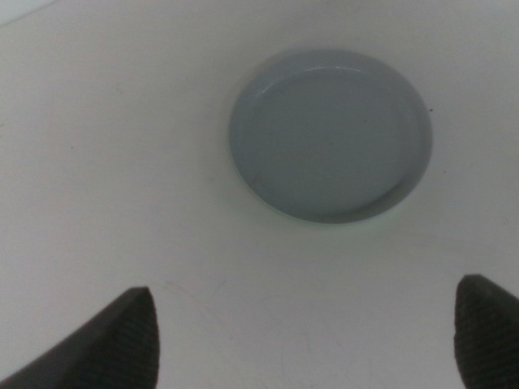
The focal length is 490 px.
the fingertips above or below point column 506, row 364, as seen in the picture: above
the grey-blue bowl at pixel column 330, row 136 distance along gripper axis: 36.8 cm
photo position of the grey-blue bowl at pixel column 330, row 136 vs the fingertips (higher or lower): higher
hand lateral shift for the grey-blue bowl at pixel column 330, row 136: right 3.2 cm
